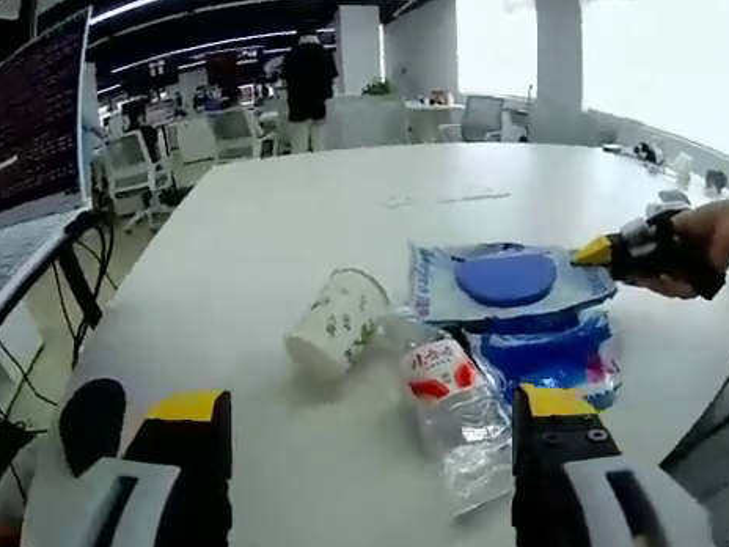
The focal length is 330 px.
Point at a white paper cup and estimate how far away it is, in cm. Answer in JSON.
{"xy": [335, 329], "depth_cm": 25.0}
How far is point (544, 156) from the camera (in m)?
1.08
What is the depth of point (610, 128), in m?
2.12
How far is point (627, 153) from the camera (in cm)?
131.9
